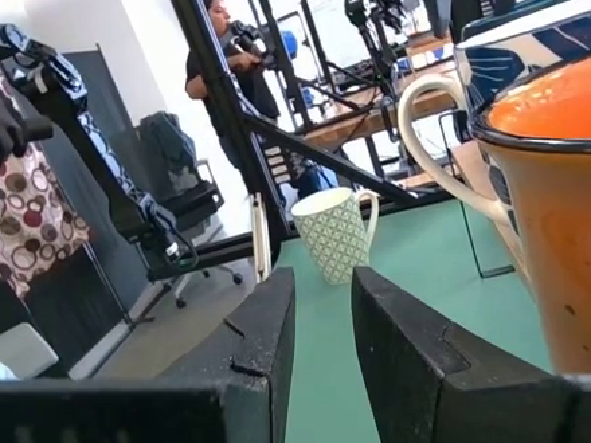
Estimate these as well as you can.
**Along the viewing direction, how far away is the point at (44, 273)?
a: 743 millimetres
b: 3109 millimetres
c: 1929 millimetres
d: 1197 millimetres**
c

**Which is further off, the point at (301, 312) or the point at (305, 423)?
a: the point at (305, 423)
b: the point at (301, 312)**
b

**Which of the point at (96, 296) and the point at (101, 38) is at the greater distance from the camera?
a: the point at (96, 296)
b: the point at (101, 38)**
b

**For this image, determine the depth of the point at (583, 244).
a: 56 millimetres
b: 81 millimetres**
b

